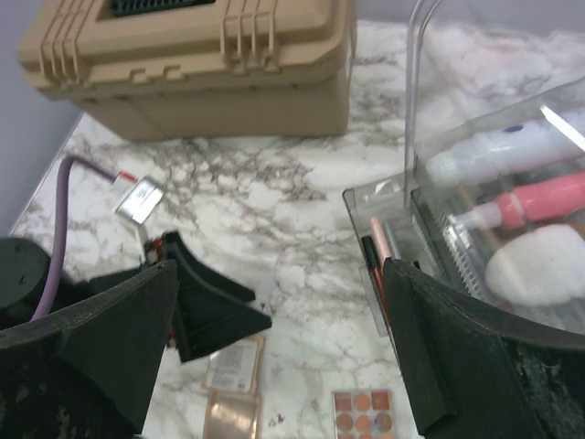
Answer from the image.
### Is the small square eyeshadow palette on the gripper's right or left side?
The answer is right.

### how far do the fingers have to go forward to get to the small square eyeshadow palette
I'd say 14 millimetres.

